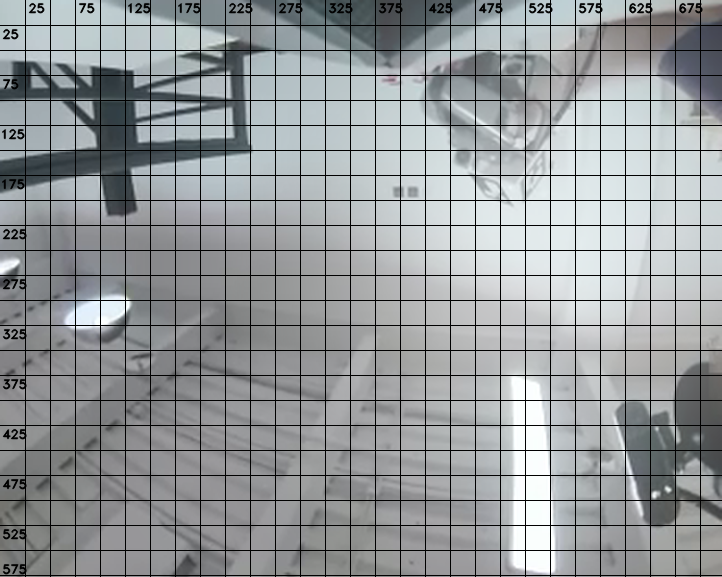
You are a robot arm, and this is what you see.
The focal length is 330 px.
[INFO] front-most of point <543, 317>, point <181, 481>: Point <181, 481>
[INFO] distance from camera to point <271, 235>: 3.05 metres
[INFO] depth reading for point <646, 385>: 2.53 metres
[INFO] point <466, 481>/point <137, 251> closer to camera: Point <466, 481>
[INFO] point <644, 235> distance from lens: 2.10 metres
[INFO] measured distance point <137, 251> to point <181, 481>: 2.75 metres
